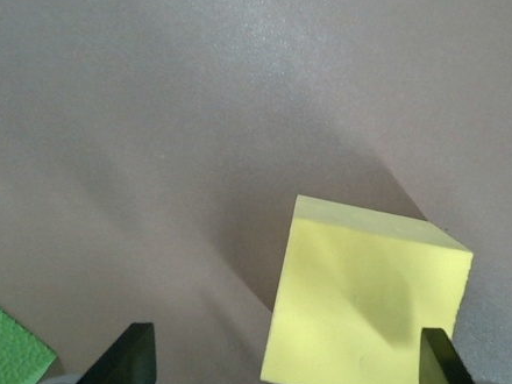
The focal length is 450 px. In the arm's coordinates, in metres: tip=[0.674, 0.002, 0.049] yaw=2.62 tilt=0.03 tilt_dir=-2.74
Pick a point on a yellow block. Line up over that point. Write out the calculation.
Yellow block: pixel (371, 278)
Going straight down, the gripper lands at: (288, 350)
Error right in the picture ≈ 0.030 m
Error up in the picture ≈ 0.029 m
Picture right, in the arm's axes = (cos(yaw), sin(yaw)) = (cos(2.62), sin(2.62)) = (-0.867, 0.498)
Picture up, in the arm's axes = (-sin(yaw), cos(yaw)) = (-0.498, -0.867)
Move = error right × picture right + error up × picture up = 0.030 × (-0.867, 0.498) + 0.029 × (-0.498, -0.867) = (-0.040, -0.010) m
Goal = tip + move = (0.674, 0.002) + (-0.040, -0.010) = (0.634, -0.008) m
Length of the move = √((-0.040)² + (-0.010)²) = 0.041 m
Lined up before moving (within 0.02 m)? 0.041 ≥ 0.02, so no
